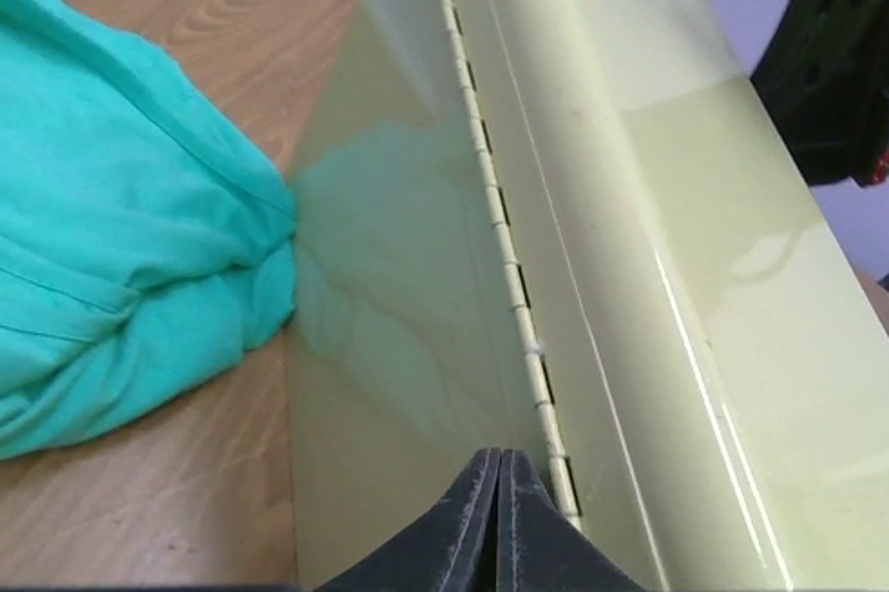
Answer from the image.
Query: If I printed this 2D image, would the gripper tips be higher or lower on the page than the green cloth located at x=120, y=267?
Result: The gripper tips are lower in the 2D image.
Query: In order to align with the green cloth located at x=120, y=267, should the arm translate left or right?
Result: My answer: left.
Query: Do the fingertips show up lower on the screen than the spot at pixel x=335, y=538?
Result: No.
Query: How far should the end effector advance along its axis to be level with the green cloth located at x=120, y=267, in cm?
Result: 10.9cm.
